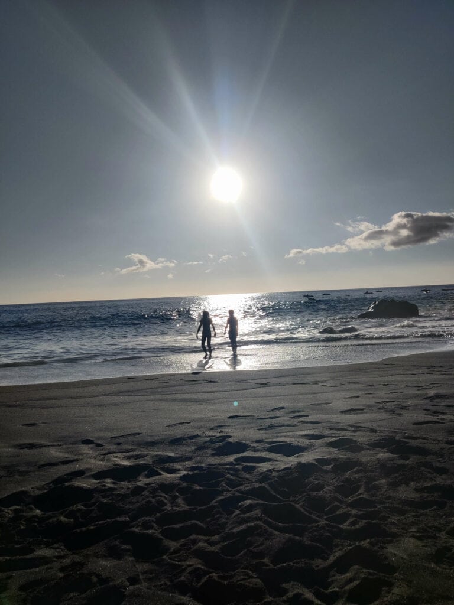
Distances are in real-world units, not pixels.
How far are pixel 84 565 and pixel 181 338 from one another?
77.4ft

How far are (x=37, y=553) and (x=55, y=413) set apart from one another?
444 centimetres

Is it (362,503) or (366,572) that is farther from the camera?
(362,503)

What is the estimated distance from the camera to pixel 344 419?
18.8 ft

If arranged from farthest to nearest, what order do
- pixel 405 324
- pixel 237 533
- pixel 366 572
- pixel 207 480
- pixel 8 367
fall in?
pixel 405 324, pixel 8 367, pixel 207 480, pixel 237 533, pixel 366 572

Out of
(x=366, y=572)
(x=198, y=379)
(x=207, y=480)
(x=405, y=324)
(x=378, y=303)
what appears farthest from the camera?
(x=378, y=303)

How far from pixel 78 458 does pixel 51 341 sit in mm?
24107

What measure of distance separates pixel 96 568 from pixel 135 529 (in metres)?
0.47

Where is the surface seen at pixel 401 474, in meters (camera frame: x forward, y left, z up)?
(3.81, -1.73, -1.72)

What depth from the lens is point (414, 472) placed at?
3.83 m

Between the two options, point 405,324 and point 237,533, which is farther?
point 405,324

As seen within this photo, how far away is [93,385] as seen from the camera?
994 centimetres

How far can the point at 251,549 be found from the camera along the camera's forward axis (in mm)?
2848

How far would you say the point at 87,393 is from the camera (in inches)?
350

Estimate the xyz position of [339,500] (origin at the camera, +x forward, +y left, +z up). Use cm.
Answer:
(342, -100, -177)

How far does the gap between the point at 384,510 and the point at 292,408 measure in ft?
11.2

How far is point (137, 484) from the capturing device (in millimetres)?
3912

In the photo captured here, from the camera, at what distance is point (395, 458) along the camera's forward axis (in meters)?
4.16

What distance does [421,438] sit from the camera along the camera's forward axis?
470 centimetres

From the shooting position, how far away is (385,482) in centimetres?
367

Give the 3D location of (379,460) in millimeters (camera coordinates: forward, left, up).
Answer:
(4117, -1640, -1703)

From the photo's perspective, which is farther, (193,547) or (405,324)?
(405,324)

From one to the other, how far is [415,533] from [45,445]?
4.49 m
